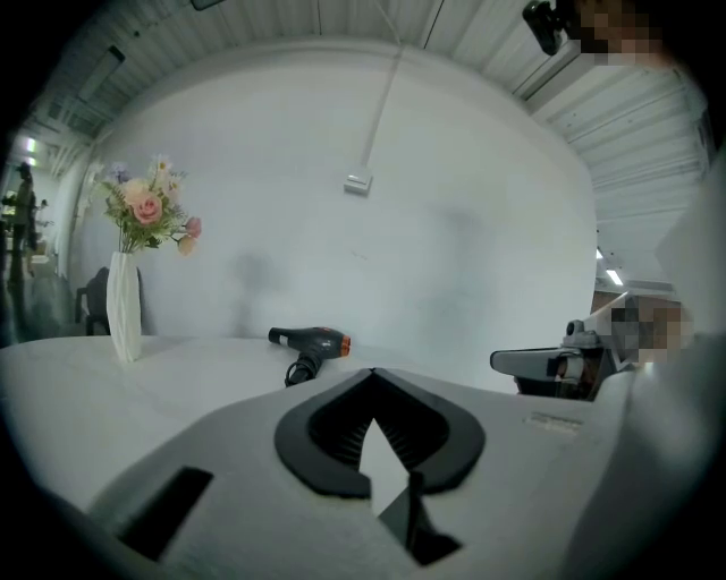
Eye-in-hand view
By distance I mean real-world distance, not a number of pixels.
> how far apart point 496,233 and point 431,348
About 58.1 cm
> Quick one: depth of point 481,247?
About 63.5 cm
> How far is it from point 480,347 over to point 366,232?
About 70.3 cm
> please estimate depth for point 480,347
About 67.1 cm
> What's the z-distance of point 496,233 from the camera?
About 63.5 cm
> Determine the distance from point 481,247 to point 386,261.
About 42.3 cm
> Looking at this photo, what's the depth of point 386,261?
About 61.6 cm
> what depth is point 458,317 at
About 65.1 cm
